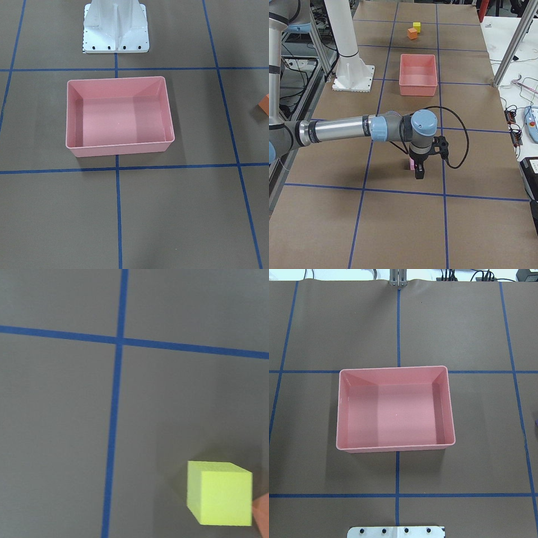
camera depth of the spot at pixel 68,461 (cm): 36
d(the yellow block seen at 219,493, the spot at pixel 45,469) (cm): 23
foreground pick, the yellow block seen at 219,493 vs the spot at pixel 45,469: yellow block seen at 219,493
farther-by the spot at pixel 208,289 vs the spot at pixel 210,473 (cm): 7
